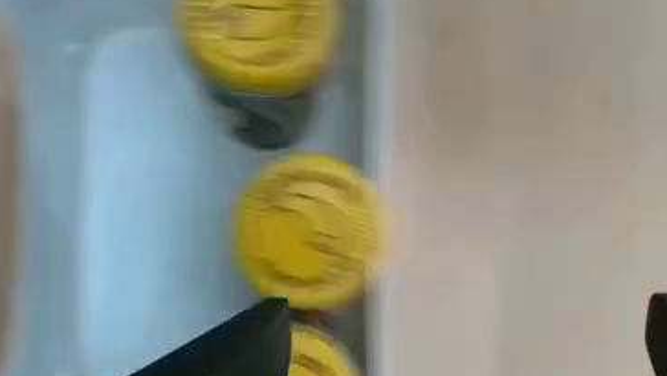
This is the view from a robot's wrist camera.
Input: distance camera the point at (273, 254)
Report lengths in centimetres. Just the number.
Output: 18.2
Input: So is the point at (88, 364) further from the camera than 10 cm, would you say? Reply YES or NO.
Output: YES
Input: What's the depth of the point at (484, 221) in this frame (centimetres)? Just the number.
Output: 30.2
Input: How much distance separates the camera from the point at (653, 153) (centimetres)? Just the number.
Output: 31.0
